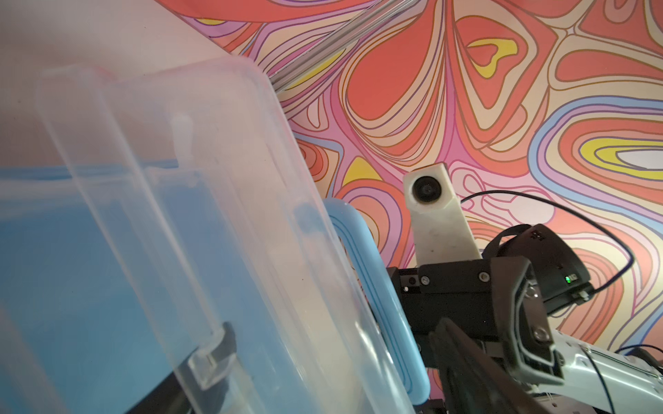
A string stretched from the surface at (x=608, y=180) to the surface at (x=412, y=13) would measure 594 millimetres.
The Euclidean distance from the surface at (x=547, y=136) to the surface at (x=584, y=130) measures 69 millimetres.
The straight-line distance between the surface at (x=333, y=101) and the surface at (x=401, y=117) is 203 millimetres.
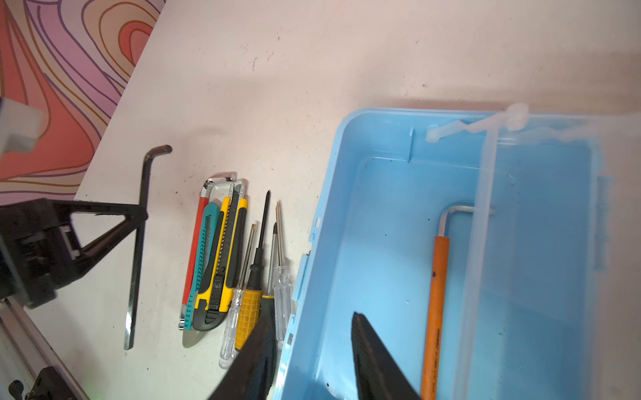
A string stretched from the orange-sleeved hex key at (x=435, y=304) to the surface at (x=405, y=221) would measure 69 millimetres.
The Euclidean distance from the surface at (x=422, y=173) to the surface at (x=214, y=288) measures 249 millimetres.
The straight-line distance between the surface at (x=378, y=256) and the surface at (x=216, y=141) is 269 millimetres.
